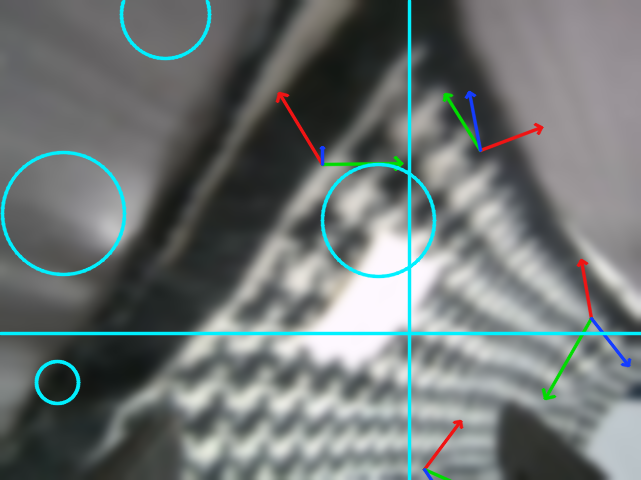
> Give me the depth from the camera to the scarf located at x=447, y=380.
22.2 cm
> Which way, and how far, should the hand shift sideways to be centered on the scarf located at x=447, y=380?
Right: 7.4 cm
